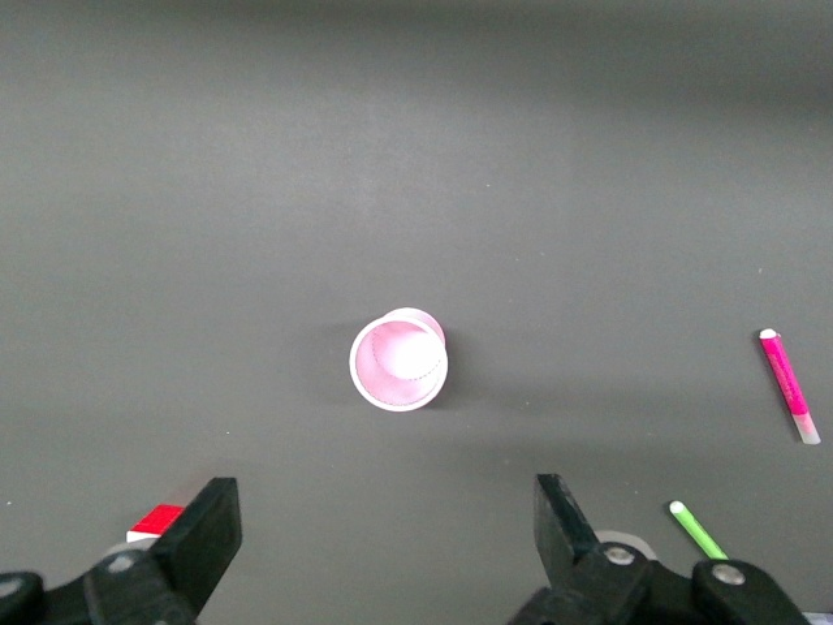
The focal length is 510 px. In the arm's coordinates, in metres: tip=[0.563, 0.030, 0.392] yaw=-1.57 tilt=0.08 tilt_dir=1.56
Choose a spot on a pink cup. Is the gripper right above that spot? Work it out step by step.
Pink cup: pixel (397, 354)
Spot straight below the gripper: (437, 353)
Error right in the image: about -0.048 m
Error up in the image: about -0.012 m
Image right, in the arm's axes = (cos(yaw), sin(yaw)) = (cos(-1.57), sin(-1.57)) = (0.001, -1.000)
Image up, in the arm's axes = (-sin(yaw), cos(yaw)) = (1.000, 0.001)
Move = error right * image right + error up * image up = -0.048 * (0.001, -1.000) + (-0.012) * (1.000, 0.001) = (-0.012, 0.048) m
New position = tip + move = (0.563, 0.030) + (-0.012, 0.048) = (0.551, 0.078) m
Length of the move = sqrt((-0.012)^2 + 0.048^2) = 0.049 m
Lined up (within 0.02 m)? 0.049 >= 0.02, so no
